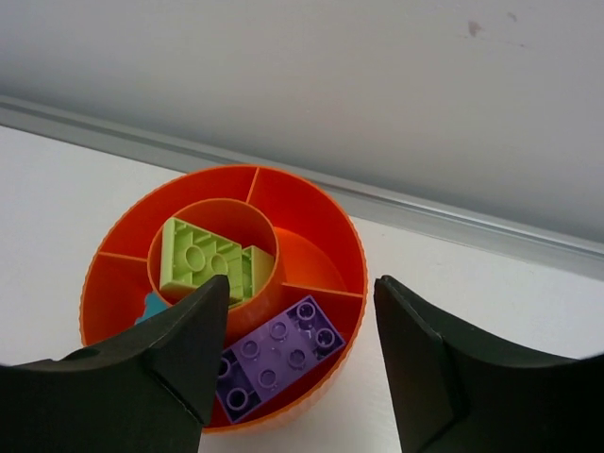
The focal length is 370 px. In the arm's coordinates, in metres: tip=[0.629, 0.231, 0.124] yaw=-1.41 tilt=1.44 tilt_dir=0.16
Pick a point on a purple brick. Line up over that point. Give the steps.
Purple brick: at (278, 357)
Spot straight below the gripper: (305, 318)
Error right in the picture ≈ -0.012 m
Error up in the picture ≈ -0.017 m
Picture right, in the arm's axes = (cos(yaw), sin(yaw)) = (cos(-1.41), sin(-1.41)) = (0.160, -0.987)
Picture up, in the arm's axes = (-sin(yaw), cos(yaw)) = (0.987, 0.160)
Move = error right * picture right + error up * picture up = -0.012 * (0.160, -0.987) + (-0.017) * (0.987, 0.160) = (-0.019, 0.009) m
New position = tip + move = (0.629, 0.231) + (-0.019, 0.009) = (0.610, 0.240) m
Length of the move = sqrt((-0.019)^2 + 0.009^2) = 0.021 m
Lined up before moving (within 0.02 m)? 0.021 >= 0.02, so no
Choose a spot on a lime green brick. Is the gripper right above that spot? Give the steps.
Lime green brick: at (203, 260)
Spot straight below the gripper: (305, 318)
Error right in the picture ≈ -0.049 m
Error up in the picture ≈ 0.024 m
Picture right, in the arm's axes = (cos(yaw), sin(yaw)) = (cos(-1.41), sin(-1.41)) = (0.160, -0.987)
Picture up, in the arm's axes = (-sin(yaw), cos(yaw)) = (0.987, 0.160)
Move = error right * picture right + error up * picture up = -0.049 * (0.160, -0.987) + 0.024 * (0.987, 0.160) = (0.016, 0.052) m
New position = tip + move = (0.629, 0.231) + (0.016, 0.052) = (0.645, 0.283) m
Length of the move = sqrt(0.016^2 + 0.052^2) = 0.054 m
Lined up (within 0.02 m)? 0.054 >= 0.02, so no
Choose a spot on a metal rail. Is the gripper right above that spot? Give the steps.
Metal rail: at (453, 222)
Spot straight below the gripper: (305, 318)
Error right in the picture ≈ 0.133 m
Error up in the picture ≈ 0.129 m
Picture right, in the arm's axes = (cos(yaw), sin(yaw)) = (cos(-1.41), sin(-1.41)) = (0.160, -0.987)
Picture up, in the arm's axes = (-sin(yaw), cos(yaw)) = (0.987, 0.160)
Move = error right * picture right + error up * picture up = 0.133 * (0.160, -0.987) + 0.129 * (0.987, 0.160) = (0.149, -0.111) m
New position = tip + move = (0.629, 0.231) + (0.149, -0.111) = (0.778, 0.120) m
Length of the move = sqrt(0.149^2 + (-0.111)^2) = 0.186 m
Lined up (within 0.02 m)? 0.186 >= 0.02, so no
